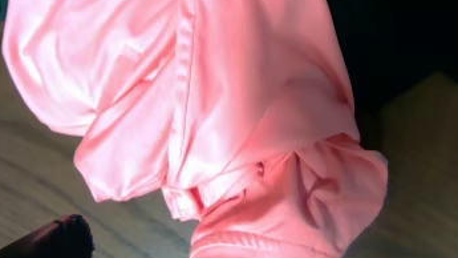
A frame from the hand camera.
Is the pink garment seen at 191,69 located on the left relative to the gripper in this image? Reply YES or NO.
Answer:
YES
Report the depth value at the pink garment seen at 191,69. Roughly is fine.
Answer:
Somewhere near 0.22 m.
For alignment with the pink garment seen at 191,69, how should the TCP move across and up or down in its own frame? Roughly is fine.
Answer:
It's 0.05 m left and 0.02 m down in the gripper's frame.
